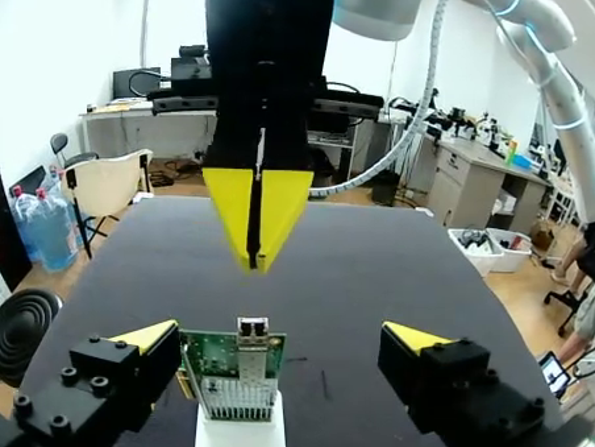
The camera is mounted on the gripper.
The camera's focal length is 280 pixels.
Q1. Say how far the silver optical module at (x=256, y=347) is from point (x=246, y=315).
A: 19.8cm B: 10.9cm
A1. A

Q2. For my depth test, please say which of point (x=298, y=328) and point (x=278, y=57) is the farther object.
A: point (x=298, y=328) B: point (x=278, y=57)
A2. A

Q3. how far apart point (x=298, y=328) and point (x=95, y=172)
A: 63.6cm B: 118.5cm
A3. B

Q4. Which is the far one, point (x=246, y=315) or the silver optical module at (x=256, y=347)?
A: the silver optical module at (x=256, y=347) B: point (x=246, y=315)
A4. B

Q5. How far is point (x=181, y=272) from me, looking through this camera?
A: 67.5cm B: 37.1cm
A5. B

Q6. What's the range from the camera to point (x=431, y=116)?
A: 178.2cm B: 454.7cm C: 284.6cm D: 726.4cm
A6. A

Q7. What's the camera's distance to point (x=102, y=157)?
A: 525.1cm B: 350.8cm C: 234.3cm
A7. C

